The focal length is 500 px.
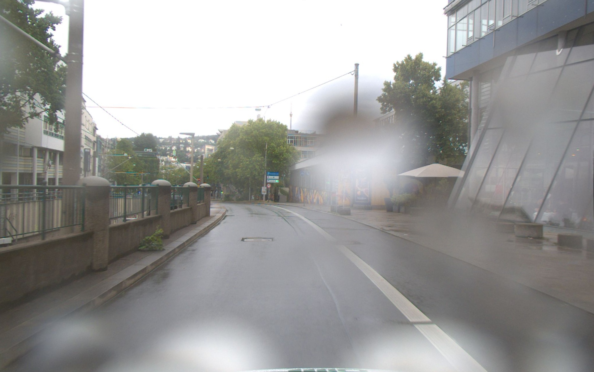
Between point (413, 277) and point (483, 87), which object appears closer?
point (413, 277)

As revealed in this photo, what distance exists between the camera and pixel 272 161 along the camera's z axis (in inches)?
3138

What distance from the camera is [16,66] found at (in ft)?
113

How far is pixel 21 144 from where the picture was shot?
5490cm

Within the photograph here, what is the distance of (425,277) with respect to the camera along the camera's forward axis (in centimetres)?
818

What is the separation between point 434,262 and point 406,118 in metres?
32.0

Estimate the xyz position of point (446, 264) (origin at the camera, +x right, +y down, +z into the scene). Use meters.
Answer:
(2.77, 1.48, 9.56)

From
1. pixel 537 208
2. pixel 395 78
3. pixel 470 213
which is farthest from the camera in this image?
pixel 395 78

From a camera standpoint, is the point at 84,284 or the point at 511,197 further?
the point at 511,197

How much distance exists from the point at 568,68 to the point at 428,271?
1504cm

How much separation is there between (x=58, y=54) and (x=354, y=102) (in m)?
34.5

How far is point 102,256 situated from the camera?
306 inches

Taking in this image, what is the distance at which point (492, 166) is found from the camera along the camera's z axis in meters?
22.4

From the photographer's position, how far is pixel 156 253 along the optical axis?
10097 millimetres

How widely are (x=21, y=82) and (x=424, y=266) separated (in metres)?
36.0

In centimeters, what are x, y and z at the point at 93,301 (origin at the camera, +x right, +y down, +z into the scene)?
(-250, 135, 597)

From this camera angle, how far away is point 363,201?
39178 mm

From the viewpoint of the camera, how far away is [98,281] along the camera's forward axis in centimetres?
718

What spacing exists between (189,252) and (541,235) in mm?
10794

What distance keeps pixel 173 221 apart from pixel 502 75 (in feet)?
67.4

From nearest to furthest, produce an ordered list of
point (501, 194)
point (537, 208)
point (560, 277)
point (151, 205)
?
point (560, 277) → point (151, 205) → point (537, 208) → point (501, 194)

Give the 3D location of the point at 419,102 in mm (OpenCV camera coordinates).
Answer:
(8858, -5749, 37427)

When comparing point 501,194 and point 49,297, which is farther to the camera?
point 501,194
